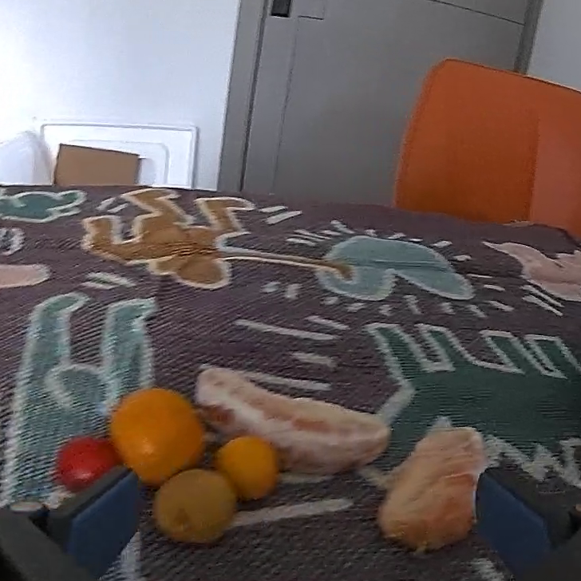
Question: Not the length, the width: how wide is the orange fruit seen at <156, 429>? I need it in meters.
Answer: Looks like 0.032 meters.

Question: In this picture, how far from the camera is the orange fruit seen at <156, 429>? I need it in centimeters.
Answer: Maybe 20.6 centimeters.

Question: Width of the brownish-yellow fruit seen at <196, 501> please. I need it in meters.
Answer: Roughly 0.028 meters.

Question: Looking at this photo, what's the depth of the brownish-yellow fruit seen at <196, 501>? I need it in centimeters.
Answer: Around 19.0 centimeters.

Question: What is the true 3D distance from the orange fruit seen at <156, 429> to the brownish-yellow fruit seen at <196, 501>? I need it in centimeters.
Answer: 3.2 centimeters or so.

